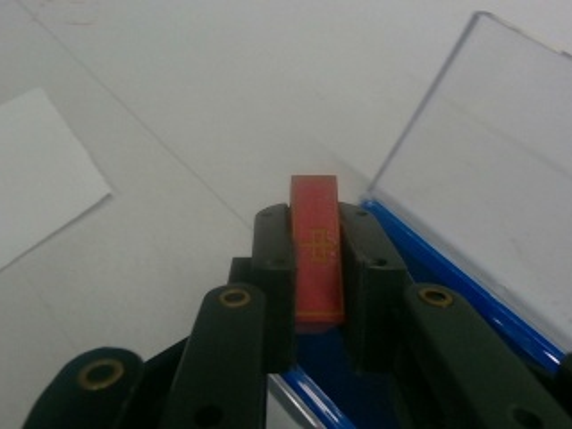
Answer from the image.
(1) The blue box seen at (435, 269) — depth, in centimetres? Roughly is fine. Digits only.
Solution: 16
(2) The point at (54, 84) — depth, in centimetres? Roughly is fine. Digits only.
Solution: 23
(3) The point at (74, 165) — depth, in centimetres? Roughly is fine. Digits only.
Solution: 20
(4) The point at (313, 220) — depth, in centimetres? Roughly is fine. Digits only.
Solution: 9
